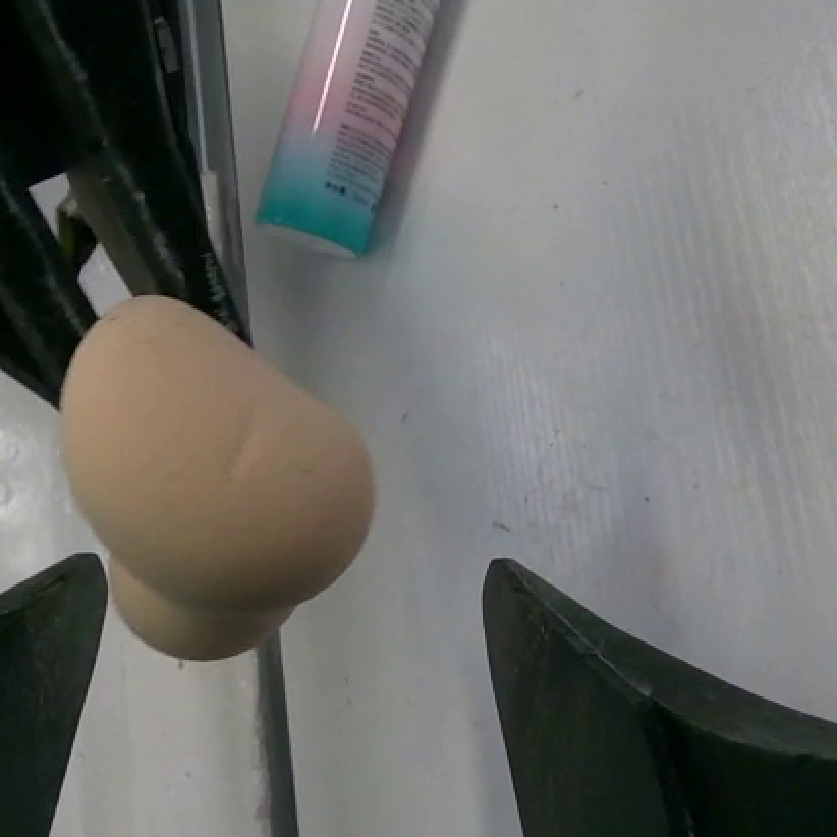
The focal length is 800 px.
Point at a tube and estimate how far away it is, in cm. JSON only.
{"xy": [365, 115], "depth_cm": 29.1}
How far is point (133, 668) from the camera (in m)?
0.39
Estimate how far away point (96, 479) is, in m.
0.08
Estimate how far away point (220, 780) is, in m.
0.34
